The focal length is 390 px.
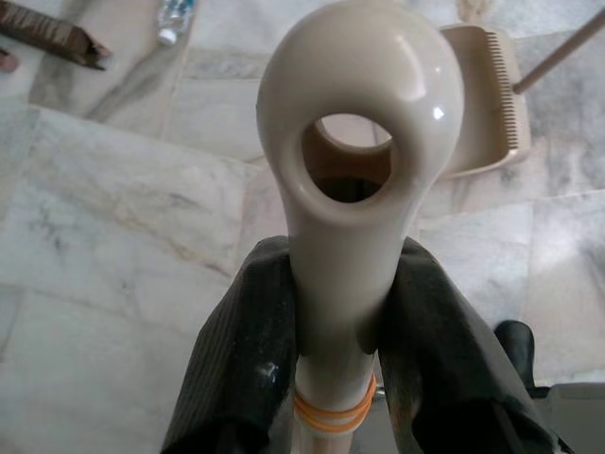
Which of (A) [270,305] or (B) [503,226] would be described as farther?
(B) [503,226]

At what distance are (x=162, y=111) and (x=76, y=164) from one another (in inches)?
7.13

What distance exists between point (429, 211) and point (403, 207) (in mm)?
649

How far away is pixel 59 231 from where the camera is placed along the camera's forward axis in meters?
0.68

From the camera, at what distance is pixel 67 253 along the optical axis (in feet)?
2.21

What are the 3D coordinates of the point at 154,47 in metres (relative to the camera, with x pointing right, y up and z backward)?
(-0.280, 0.331, -0.704)

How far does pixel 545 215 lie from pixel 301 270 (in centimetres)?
75.3

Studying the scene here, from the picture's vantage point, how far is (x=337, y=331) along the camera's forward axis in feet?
0.24

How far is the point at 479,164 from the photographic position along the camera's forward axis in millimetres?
657

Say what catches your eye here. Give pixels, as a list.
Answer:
- cream broom handle (352, 190)

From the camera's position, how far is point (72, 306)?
66.4 centimetres

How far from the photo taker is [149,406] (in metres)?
0.65

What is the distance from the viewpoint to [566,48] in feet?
1.59

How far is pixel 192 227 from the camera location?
67.9 cm

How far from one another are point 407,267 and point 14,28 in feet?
2.82

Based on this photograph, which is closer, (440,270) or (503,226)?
(440,270)

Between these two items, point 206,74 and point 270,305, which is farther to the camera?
point 206,74

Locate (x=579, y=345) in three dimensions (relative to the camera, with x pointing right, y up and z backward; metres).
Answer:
(0.475, -0.207, -0.664)
